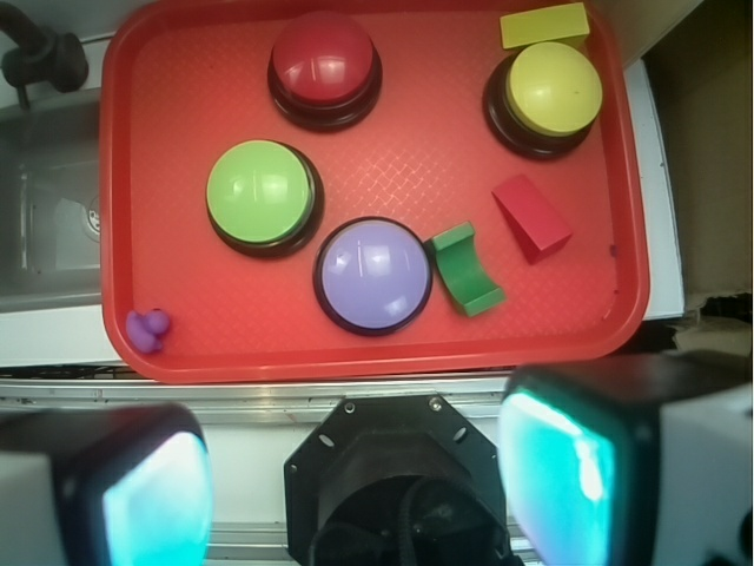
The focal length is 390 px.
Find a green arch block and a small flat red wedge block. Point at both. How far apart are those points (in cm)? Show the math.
Green arch block: pixel (465, 269), depth ≈ 29.2 cm
Small flat red wedge block: pixel (534, 217), depth ≈ 28.9 cm
Difference across the image ≈ 6.5 cm
Depth difference = 29.2 − 28.9 = 0.3 cm
Straight-line distance = √(difference across the image² + depth difference²) = √(6.5² + 0.3²) = 6.5 cm
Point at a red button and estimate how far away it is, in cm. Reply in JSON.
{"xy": [325, 60], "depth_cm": 27.3}
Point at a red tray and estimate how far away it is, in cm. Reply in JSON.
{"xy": [414, 142], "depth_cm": 30.6}
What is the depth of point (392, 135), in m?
0.306
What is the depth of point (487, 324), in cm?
30.4
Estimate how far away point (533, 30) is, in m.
0.286
